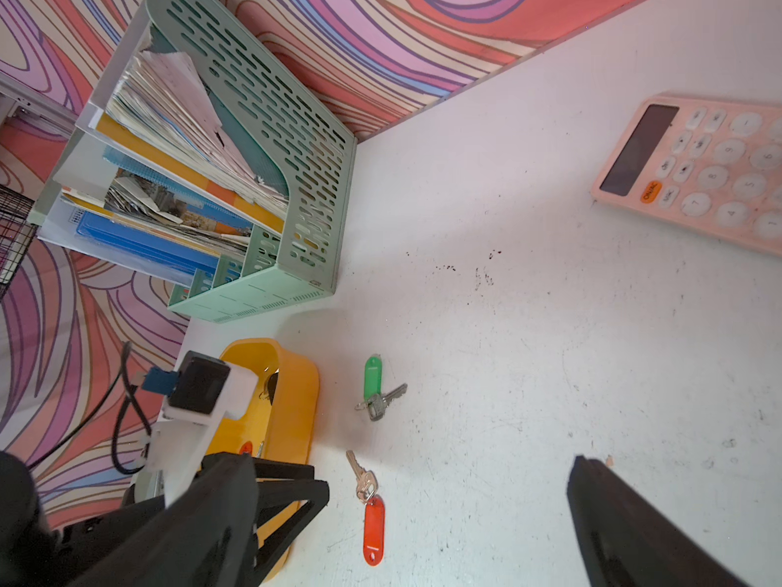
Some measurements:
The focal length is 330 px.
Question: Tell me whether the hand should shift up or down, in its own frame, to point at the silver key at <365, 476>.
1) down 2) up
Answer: 1

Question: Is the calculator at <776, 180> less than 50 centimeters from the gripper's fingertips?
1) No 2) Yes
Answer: 2

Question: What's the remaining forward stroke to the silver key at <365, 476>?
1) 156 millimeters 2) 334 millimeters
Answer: 1

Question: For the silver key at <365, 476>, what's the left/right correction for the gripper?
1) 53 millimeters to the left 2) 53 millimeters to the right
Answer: 1

